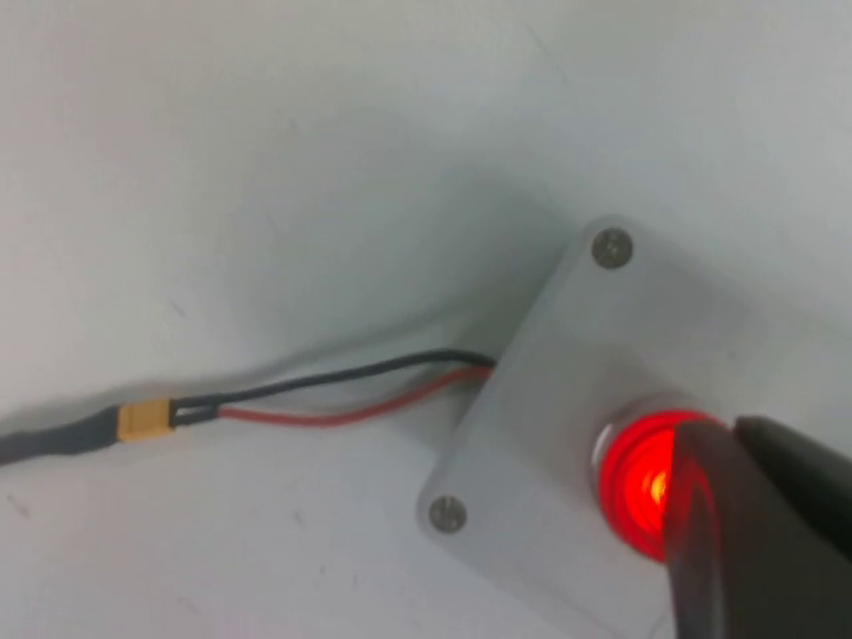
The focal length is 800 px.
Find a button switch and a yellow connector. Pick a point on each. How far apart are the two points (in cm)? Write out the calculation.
Button switch: pixel (638, 485), depth ≈ 13.6 cm
Yellow connector: pixel (145, 420), depth ≈ 23.4 cm
Offset across the image ≈ 11.5 cm
Depth offset = 23.4 - 13.6 = 9.8 cm
Total distance = √(offset across the image² + depth offset²) = √(11.5² + 9.8²) = 15.1 cm
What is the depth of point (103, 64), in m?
0.241
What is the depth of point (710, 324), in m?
0.150
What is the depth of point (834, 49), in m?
0.208
